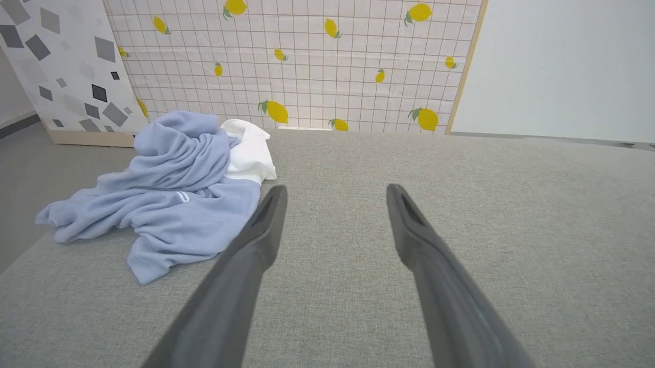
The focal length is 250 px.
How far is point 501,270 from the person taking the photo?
22.7 cm

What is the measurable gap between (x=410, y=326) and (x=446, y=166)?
244 millimetres

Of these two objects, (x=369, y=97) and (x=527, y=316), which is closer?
(x=527, y=316)

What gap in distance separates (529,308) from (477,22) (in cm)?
87.5

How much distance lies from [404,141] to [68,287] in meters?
0.47

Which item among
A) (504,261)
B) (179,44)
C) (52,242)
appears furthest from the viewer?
(179,44)

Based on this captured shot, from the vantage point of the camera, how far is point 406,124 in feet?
3.19

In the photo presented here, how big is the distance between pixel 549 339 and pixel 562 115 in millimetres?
1313

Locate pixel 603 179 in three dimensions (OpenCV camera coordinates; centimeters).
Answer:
(41.3, 0.9, 35.4)

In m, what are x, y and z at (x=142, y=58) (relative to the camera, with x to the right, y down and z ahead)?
(-0.681, -0.423, 0.881)

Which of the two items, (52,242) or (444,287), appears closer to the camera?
(444,287)

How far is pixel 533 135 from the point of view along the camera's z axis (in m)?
1.14

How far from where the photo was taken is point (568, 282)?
217 millimetres

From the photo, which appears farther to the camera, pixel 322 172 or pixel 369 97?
pixel 369 97

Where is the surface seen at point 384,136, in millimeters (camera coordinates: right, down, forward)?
(103, -69, 459)

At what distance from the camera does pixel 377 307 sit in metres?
0.20

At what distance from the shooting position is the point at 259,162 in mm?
302

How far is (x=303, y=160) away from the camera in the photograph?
37.4 cm

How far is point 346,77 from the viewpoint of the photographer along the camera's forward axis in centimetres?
88.7

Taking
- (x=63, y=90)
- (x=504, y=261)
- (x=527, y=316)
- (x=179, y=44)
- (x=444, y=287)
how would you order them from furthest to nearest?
(x=63, y=90), (x=179, y=44), (x=504, y=261), (x=527, y=316), (x=444, y=287)

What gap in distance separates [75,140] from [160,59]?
66.2cm

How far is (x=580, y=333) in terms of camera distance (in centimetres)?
18.2

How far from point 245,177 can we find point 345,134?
218 millimetres
